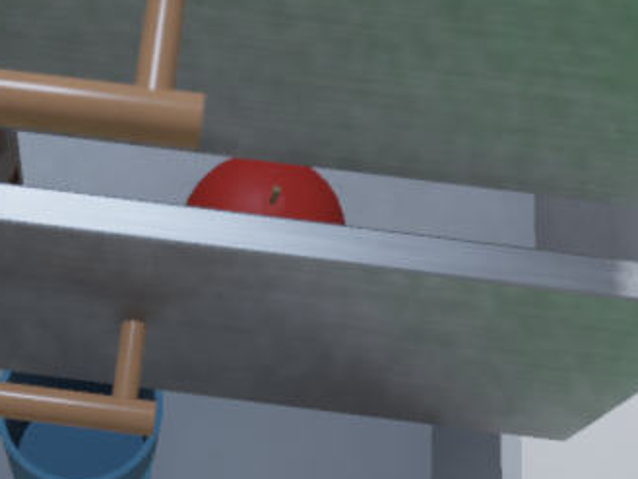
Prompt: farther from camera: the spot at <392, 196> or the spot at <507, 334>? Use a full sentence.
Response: Given the spot at <392, 196> and the spot at <507, 334>, the farther one from the lens is the spot at <392, 196>.

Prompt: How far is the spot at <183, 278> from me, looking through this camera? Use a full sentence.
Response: From where the picture was taken, the spot at <183, 278> is about 331 millimetres away.

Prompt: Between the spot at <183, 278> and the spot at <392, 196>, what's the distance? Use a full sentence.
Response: Going straight from the spot at <183, 278> to the spot at <392, 196> covers 168 millimetres.

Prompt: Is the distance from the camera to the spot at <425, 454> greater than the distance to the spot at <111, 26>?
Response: yes

